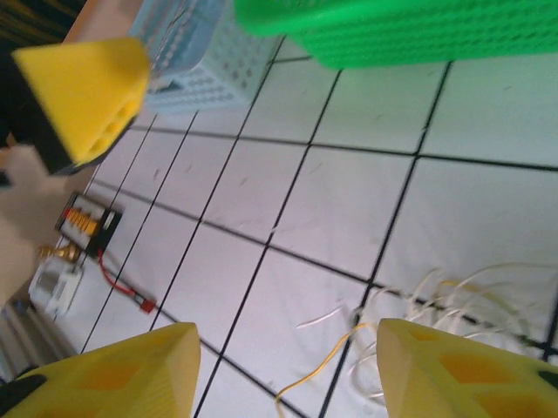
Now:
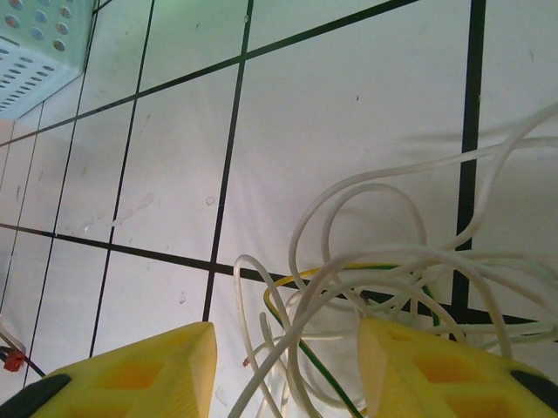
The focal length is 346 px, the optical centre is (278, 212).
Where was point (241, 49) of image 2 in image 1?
[415, 149]
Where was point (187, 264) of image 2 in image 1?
[346, 277]
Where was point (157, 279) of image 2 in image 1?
[315, 280]
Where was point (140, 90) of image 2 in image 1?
[314, 141]
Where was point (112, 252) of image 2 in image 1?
[269, 250]
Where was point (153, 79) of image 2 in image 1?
[328, 139]
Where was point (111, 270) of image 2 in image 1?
[266, 262]
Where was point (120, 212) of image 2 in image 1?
[282, 224]
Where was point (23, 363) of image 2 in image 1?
[154, 310]
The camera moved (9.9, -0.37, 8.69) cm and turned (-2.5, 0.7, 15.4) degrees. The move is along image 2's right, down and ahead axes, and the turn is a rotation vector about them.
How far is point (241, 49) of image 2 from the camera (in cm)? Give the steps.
In image 1: (415, 149)
Lens distortion: small
Without the rotation = (415, 149) rotated by (2.5, -0.7, -15.4) degrees = (388, 100)
Shift in x = 388 − 241 = 147 px
Pixels from centre = 388 − 278 = 110 px
Depth = (focal length × move right − pixels from centre × move ahead) / shift = (346 × 9.9 − 110 × 8.69) / 147 = (3425.4 − 955.9) / 147 = 2469.5 / 147 = 16.8 cm
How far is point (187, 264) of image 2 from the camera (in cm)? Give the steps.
In image 1: (346, 277)
Lens distortion: small
Without the rotation = (346, 277) rotated by (2.5, -0.7, -15.4) degrees = (354, 242)
Shift in x = 354 − 187 = 167 px
Pixels from centre = 354 − 278 = 76 px
Depth = (focal length × move right − pixels from centre × move ahead) / shift = (346 × 9.9 − 76 × 8.69) / 167 = (3425.4 − 660.44) / 167 = 2764.96 / 167 = 16.6 cm
